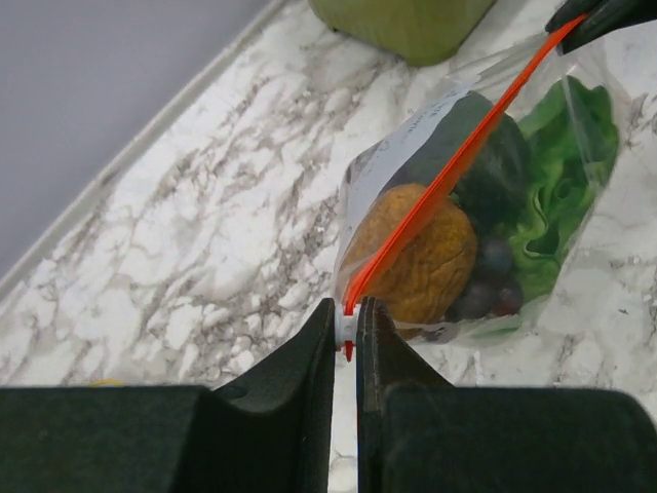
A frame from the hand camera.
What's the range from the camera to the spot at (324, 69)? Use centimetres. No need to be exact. It's about 62 centimetres away.
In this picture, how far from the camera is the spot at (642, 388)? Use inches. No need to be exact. About 15 inches.
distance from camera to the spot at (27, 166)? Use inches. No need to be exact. 25 inches from the camera.
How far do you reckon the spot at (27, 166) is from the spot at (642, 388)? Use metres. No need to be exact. Approximately 0.76 metres.
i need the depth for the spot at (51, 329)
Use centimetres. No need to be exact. I'd say 61 centimetres.
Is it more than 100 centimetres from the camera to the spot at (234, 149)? No.
